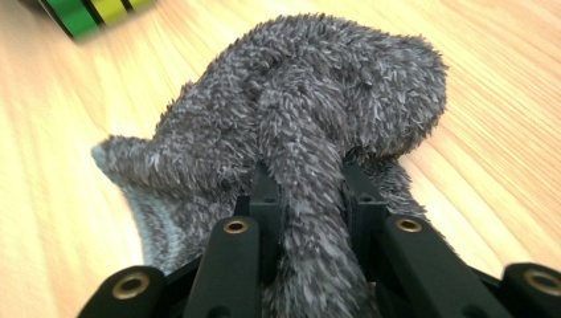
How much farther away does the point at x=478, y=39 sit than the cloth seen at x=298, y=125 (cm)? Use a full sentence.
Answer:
The front-to-back separation from the cloth seen at x=298, y=125 back to the point at x=478, y=39 is 8.5 centimetres.
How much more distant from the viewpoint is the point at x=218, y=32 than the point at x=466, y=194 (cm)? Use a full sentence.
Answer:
Measured from the camera, the point at x=218, y=32 sits behind the point at x=466, y=194 by 5.1 centimetres.
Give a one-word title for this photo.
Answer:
Grasp
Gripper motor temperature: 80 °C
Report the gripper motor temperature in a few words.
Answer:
80 °C
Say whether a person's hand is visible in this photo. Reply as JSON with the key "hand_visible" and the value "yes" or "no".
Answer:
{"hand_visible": "no"}
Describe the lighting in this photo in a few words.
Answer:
Bright, with soft shadows
